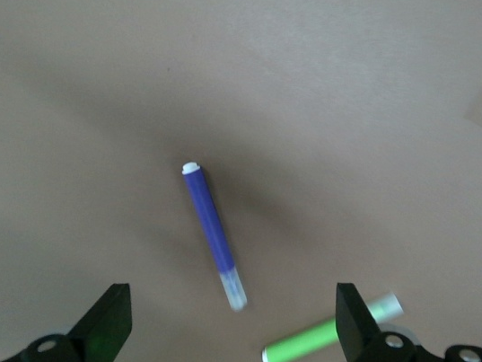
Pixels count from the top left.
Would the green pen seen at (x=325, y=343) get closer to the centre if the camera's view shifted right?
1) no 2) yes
2)
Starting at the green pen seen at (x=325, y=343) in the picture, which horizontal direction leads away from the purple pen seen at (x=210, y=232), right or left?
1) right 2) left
1)
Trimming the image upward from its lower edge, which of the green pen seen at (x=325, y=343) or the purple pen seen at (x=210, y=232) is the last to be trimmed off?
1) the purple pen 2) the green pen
1)
